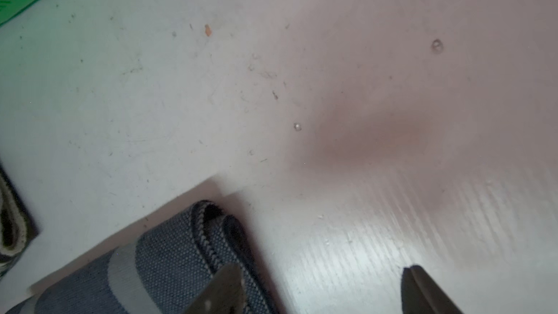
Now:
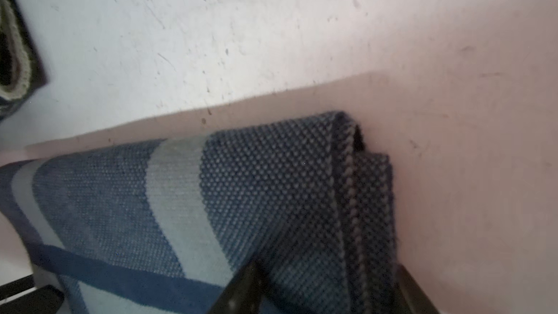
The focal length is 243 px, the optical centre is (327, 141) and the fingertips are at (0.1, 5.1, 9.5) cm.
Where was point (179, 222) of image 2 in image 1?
[131, 296]
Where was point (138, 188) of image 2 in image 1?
[104, 284]
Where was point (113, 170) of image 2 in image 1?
[88, 278]
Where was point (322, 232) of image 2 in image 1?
[198, 269]
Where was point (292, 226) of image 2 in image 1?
[184, 272]
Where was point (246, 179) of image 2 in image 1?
[157, 254]
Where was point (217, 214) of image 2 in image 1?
[147, 282]
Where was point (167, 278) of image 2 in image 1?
out of view
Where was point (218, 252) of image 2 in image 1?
[156, 308]
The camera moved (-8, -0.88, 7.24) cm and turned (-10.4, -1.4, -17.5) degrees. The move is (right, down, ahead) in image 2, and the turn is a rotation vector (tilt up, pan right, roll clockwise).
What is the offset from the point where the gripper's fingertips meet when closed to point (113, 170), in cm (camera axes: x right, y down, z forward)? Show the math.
Same point in image 1: (88, 278)
Lens distortion: small, but non-square pixels can throw off triangulation
Depth ~ 11.5 cm
Right of the camera = (x - centre x) * depth / focal length = (113 - 327) * 11.5 / 243 = -10.1 cm
Down from the camera = (y - centre y) * depth / focal length = (170 - 141) * 11.5 / 243 = 1.4 cm
Offset = (right, down, depth) - fingertips = (-10.1, 1.4, 11.5) - (0.1, 5.1, 9.5) = (-10.2, -3.7, 2.0) cm
Would the fingertips close on that exact spot? no
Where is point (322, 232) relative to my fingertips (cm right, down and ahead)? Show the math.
Same point in image 1: (198, 269)
Lens distortion: small
Corrected for the turn = (198, 269) rotated by (10.4, 1.4, 17.5) degrees = (189, 177)
Parallax in x = 189 - 322 = -133 px
Pixels from centre = 189 - 327 = -138 px
Depth = (focal length * move right - pixels from centre * move ahead) / parallax = (243 * (-8) - (-138) * 7.24) / (-133) = (-1944 - (-999.12)) / (-133) = -944.88 / (-133) = 7.1 cm
Right of the camera ~ -0.1 cm
Down from the camera ~ 2.5 cm
Offset = (right, down, depth) - fingertips = (-0.1, 2.5, 7.1) - (0.1, 5.1, 9.5) = (-0.2, -2.6, -2.4) cm
Would the fingertips close on that exact spot? no
